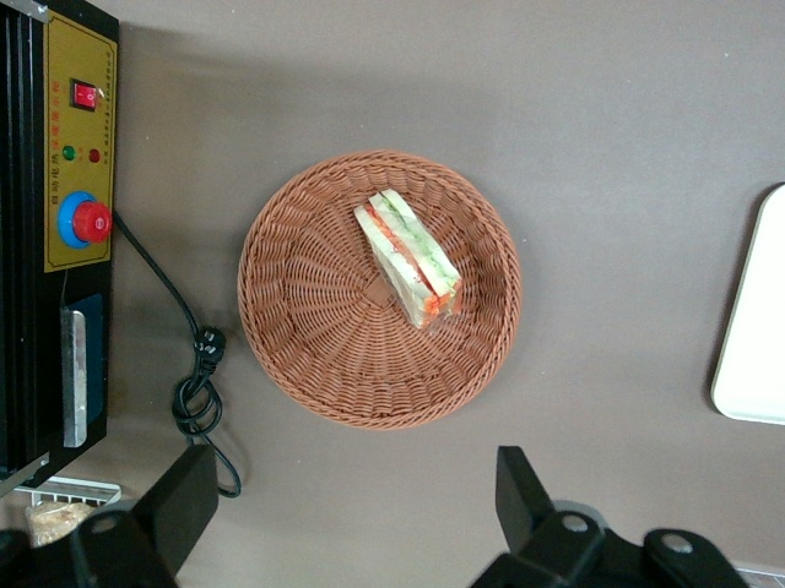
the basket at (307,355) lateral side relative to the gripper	Left.
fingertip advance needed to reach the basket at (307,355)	37.7 cm.
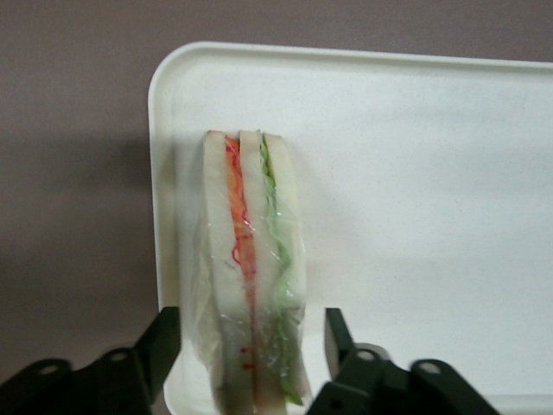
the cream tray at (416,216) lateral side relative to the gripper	Right.
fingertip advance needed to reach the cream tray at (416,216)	7.4 cm.
